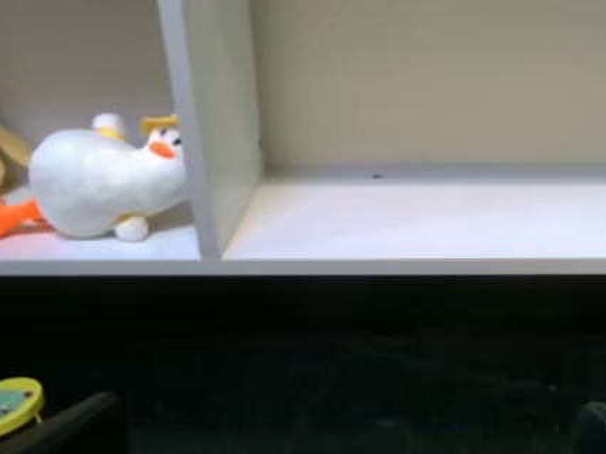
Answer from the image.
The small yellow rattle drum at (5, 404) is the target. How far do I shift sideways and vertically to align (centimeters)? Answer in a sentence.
Move 22.1 centimeters left and 14.5 centimeters down to align with the small yellow rattle drum at (5, 404).
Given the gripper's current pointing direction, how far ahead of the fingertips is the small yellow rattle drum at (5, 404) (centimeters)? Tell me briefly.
That'd be 13.7 centimeters.
